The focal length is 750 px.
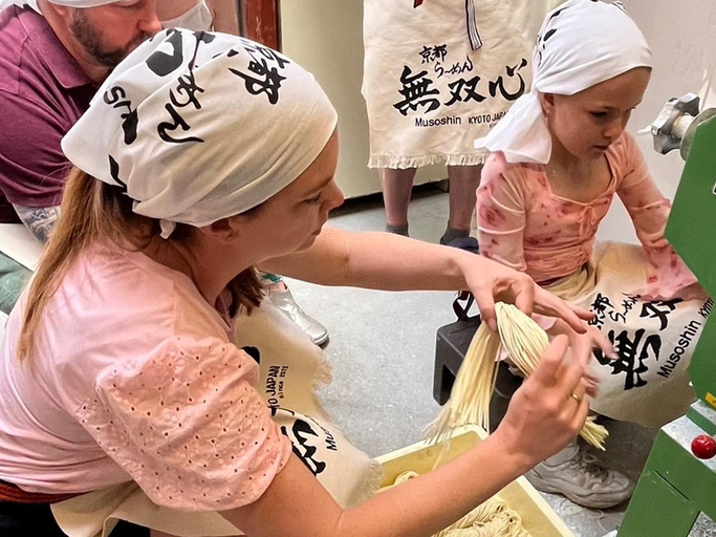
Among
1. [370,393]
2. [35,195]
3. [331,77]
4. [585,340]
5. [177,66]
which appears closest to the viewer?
[177,66]

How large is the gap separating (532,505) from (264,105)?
100 cm

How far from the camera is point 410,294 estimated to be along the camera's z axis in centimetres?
230

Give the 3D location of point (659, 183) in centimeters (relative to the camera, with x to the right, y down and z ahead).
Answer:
(84, -24, 211)

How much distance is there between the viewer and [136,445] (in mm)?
815

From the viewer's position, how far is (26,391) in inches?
36.1

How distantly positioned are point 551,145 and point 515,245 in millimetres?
216

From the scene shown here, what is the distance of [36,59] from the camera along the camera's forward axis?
1.44 metres

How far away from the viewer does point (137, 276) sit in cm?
85

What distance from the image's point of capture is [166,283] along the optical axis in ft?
2.79

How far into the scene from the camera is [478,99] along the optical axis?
7.11 feet

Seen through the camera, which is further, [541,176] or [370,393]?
[370,393]

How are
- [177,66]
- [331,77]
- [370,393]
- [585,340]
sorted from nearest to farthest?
[177,66] → [585,340] → [370,393] → [331,77]

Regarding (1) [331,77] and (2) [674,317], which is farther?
(1) [331,77]

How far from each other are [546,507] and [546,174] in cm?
65

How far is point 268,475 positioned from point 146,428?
14cm

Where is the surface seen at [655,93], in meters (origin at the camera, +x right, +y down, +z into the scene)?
(0.81, -0.47, 2.05)

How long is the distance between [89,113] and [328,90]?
170cm

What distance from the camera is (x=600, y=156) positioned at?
5.23 ft

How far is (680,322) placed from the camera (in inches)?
59.7

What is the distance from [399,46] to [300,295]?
0.78 metres

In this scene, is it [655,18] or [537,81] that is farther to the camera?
[655,18]

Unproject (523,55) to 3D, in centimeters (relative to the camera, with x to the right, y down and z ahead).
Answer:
(47, -60, 214)
